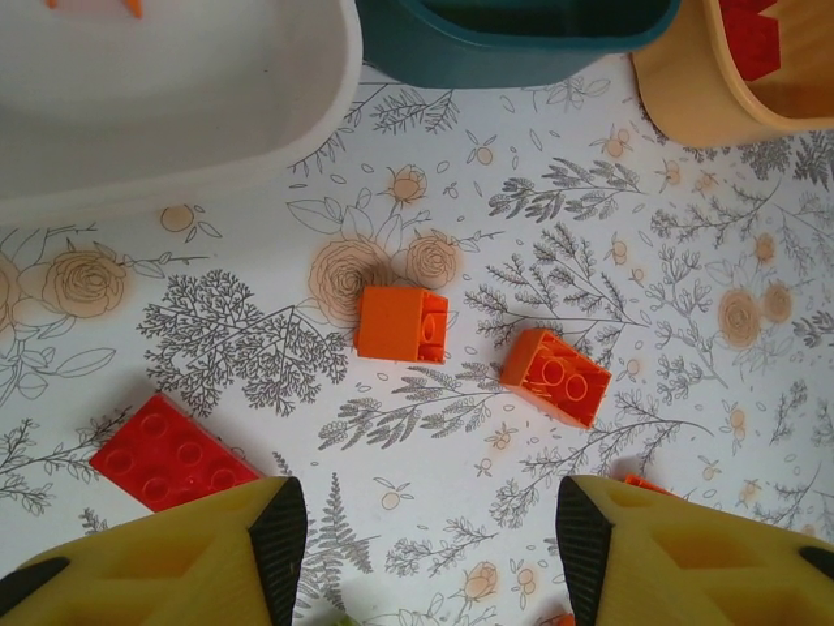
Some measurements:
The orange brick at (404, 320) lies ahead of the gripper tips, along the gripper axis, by 123 mm.
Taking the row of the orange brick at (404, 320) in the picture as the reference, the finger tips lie below it.
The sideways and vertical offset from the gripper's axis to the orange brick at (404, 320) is 9 mm left and 24 mm down.
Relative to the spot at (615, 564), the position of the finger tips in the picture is higher.
